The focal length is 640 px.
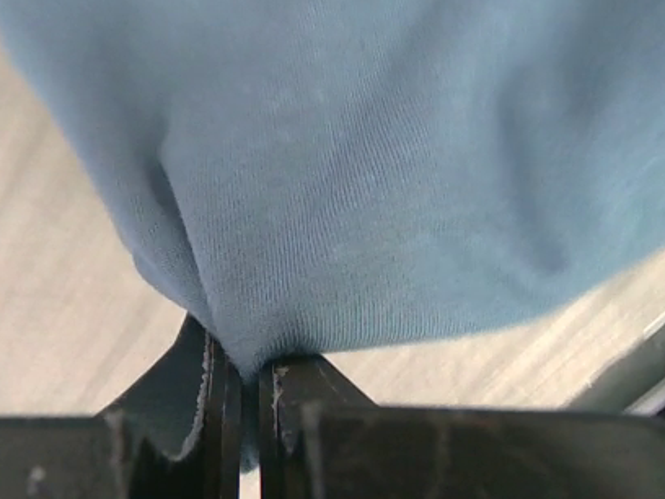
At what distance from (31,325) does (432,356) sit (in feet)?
0.533

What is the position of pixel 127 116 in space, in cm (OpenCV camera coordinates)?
(-6.4, -4.1, 19.2)

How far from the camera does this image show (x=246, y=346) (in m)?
0.106

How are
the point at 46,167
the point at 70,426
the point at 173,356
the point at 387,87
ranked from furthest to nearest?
the point at 46,167
the point at 387,87
the point at 173,356
the point at 70,426

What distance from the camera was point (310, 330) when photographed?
0.405 feet

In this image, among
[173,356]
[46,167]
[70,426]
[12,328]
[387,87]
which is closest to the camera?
[70,426]

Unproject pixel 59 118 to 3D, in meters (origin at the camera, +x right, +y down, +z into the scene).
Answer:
(-0.091, -0.044, 0.204)

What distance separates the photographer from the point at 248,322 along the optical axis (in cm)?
11.4

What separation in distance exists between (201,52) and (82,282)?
106 millimetres

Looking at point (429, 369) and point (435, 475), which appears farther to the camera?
point (429, 369)

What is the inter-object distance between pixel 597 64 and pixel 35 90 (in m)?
0.177

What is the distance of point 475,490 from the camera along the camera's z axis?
33 millimetres

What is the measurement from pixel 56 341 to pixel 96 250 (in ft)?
0.160

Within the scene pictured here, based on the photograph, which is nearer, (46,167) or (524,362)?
(46,167)

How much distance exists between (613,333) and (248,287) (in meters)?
0.181

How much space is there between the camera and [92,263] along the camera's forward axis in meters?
0.238

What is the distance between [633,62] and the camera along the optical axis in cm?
19.1

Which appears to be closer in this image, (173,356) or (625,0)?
(173,356)

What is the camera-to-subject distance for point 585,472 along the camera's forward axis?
3.5 centimetres

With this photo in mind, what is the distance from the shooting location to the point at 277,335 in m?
0.109

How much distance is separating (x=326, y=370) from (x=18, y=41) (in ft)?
0.537

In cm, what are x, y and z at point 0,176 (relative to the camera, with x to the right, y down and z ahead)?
(-12.1, -2.6, 22.1)

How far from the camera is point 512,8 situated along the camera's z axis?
18.8 centimetres
